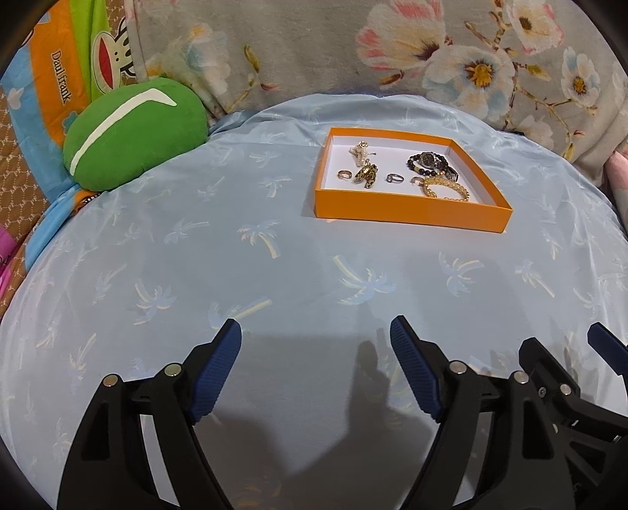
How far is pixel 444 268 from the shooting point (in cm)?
17.7

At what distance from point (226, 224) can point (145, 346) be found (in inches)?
5.53

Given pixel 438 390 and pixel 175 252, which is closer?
pixel 438 390

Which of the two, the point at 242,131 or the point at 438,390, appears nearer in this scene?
the point at 438,390

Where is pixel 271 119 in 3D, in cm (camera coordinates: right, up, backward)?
(-9.0, 28.0, -44.0)

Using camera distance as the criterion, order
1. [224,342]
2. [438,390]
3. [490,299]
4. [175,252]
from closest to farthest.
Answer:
[438,390], [224,342], [490,299], [175,252]

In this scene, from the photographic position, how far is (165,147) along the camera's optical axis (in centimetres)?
37.9

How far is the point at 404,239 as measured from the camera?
204 millimetres

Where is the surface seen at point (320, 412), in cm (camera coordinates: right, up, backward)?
(0.3, -8.4, -10.9)

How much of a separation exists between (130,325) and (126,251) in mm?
107

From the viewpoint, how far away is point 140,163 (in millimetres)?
353

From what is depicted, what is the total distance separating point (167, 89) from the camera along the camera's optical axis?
379 mm

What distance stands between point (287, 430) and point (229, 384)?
0.141 ft

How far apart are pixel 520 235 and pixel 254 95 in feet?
1.838

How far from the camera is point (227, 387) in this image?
118 millimetres

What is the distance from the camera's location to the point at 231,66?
15.21 inches

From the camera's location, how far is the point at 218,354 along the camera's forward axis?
82mm

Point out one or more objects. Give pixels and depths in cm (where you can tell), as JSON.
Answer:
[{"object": "blue palm-print cloth", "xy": [235, 255], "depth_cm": 19.8}, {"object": "dark beaded watch", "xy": [429, 162], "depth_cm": 29.9}, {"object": "orange box", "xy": [412, 214], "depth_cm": 21.0}, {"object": "floral blanket", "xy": [353, 51], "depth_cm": 34.4}, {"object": "green cushion", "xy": [135, 132], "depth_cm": 33.3}, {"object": "gold bracelet", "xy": [445, 187]}]
